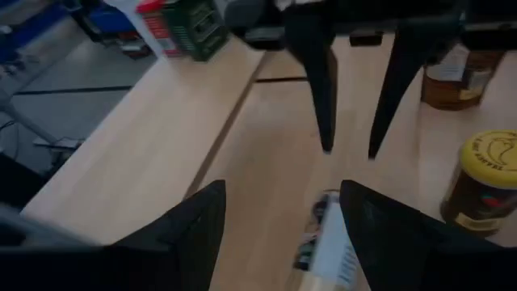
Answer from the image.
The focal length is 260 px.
[request] Trimming the image upward from its lower edge, which of the yellow lid or the jar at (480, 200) is the first to be trimmed off?
Options: the jar | the yellow lid
[reply] the jar
[request] Which way should the yellow lid be pushed to move it toward the middle of the photo, left or right?
Options: left | right
[reply] left
[request] Were the photo printed and hung upside down on a wall, which of the yellow lid or the jar would be seen nearer the ceiling?
Options: the jar | the yellow lid
[reply] the jar
[request] Of the gripper's right or left sides in the wrist camera view, which one has the jar?
Options: right | left
[reply] right
[request] If the gripper and the yellow lid were listed in the camera's left-to-right order, would the yellow lid come last?
Options: no | yes
[reply] yes
